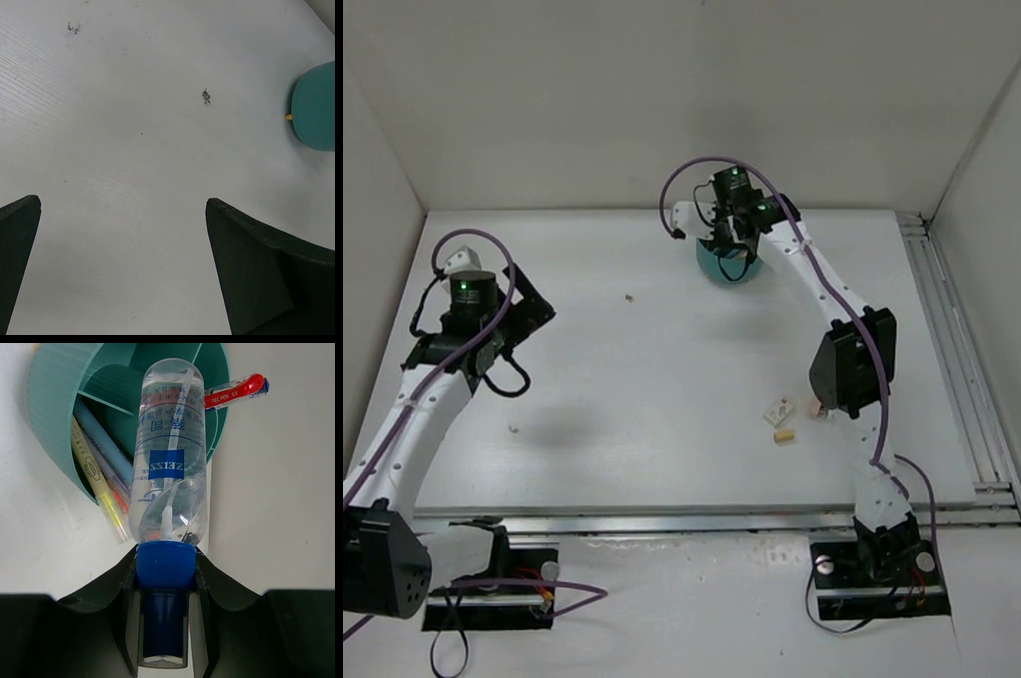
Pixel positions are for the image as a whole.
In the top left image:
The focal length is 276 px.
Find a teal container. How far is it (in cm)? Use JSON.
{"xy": [331, 103], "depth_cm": 38.7}
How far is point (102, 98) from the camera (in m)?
0.322
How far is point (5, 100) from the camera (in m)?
0.277
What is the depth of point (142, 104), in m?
0.344
